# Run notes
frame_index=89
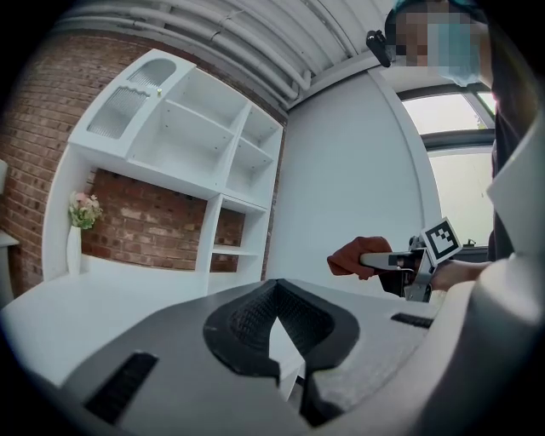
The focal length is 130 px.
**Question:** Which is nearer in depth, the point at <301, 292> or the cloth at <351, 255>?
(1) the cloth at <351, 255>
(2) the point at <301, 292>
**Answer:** (2)

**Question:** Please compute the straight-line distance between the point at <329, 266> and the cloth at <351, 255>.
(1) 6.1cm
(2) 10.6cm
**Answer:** (1)

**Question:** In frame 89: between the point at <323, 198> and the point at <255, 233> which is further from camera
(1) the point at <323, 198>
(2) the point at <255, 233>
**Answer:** (1)

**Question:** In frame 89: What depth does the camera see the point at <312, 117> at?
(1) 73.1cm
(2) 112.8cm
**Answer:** (2)

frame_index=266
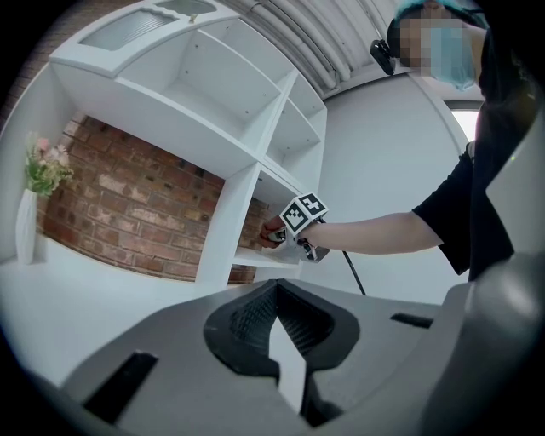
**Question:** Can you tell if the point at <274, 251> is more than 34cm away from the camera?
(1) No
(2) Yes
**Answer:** (2)

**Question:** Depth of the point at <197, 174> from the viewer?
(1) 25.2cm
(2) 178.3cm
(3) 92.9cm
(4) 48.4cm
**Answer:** (4)

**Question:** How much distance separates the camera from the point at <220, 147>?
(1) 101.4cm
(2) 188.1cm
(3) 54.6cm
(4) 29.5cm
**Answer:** (4)

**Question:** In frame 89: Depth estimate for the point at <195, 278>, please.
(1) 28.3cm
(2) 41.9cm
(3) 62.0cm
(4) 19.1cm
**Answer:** (3)

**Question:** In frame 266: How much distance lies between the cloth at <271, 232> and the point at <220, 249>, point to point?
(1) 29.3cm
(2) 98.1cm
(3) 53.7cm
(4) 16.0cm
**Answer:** (4)

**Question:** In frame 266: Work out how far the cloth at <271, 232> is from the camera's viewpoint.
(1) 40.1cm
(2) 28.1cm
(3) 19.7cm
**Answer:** (1)

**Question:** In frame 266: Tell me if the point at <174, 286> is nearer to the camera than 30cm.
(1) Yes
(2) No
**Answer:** (2)

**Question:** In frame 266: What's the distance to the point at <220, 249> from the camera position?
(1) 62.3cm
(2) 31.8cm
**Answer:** (2)

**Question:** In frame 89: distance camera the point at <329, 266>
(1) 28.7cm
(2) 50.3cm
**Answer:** (1)

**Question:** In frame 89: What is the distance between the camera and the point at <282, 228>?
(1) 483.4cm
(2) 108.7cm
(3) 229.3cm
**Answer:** (2)

